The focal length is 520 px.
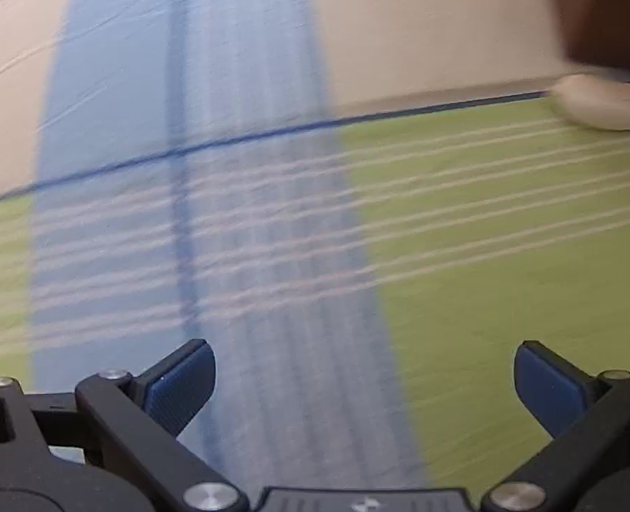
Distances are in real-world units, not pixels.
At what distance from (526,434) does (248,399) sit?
0.105m

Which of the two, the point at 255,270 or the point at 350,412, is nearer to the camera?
the point at 350,412

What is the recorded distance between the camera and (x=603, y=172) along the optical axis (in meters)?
0.214

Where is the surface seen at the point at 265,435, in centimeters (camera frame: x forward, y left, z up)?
(18.5, 1.9, -6.6)

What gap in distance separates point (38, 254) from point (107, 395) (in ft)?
0.505

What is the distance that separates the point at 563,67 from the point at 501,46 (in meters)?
0.034

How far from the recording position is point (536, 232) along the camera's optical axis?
0.206m

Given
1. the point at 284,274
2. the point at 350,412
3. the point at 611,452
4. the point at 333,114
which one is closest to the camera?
the point at 611,452

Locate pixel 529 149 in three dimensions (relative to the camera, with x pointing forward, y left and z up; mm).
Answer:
(221, -97, 48)

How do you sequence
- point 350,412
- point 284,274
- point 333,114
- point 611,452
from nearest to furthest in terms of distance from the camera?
point 611,452 → point 350,412 → point 284,274 → point 333,114

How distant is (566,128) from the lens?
0.223 metres

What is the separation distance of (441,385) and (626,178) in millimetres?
132

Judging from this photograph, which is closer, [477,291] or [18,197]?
[477,291]

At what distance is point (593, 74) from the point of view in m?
0.232

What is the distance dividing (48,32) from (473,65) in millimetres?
245

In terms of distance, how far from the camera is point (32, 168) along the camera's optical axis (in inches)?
9.11

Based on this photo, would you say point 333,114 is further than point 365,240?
Yes

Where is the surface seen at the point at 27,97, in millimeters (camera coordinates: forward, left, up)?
(247, 160, 83)

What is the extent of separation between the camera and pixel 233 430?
186 millimetres

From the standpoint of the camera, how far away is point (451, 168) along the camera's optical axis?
21.9 centimetres

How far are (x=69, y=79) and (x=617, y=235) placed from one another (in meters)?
0.284

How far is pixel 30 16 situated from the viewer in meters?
0.271

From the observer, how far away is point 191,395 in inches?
5.19
